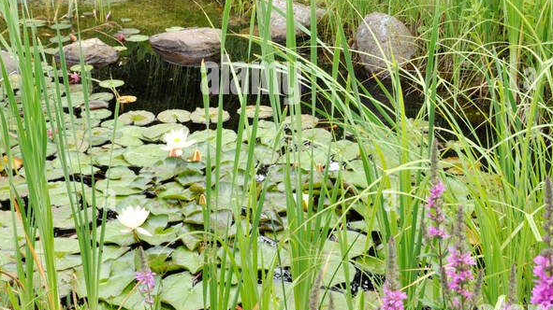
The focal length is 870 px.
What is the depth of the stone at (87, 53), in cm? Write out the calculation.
Edges: (63, 52), (118, 52)
Physical size ≈ 25.1 cm
Size in pixels = 118 - 63 = 55 px
Distance from the camera = focal length · physical size / size in pixels = 870 · 25.1 / 55 = 397.0 cm
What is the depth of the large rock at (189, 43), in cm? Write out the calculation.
Edges: (149, 44), (220, 44)
Physical size ≈ 32.9 cm
Size in pixels = 220 - 149 = 71 px
Distance from the camera = focal length · physical size / size in pixels = 870 · 32.9 / 71 = 403.1 cm
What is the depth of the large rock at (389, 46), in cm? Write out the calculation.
Edges: (355, 44), (417, 45)
Physical size ≈ 26.7 cm
Size in pixels = √((417 - 355)² + (45 - 44)²) = 62 px
Distance from the camera = focal length · physical size / size in pixels = 870 · 26.7 / 62 = 374.7 cm
